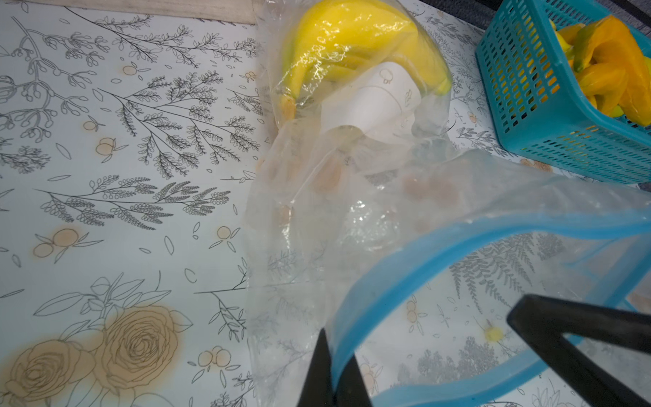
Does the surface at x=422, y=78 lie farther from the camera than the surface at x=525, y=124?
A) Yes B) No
B) No

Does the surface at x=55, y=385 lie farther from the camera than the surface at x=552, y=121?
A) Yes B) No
B) No

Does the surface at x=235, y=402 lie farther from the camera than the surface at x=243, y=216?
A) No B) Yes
A) No

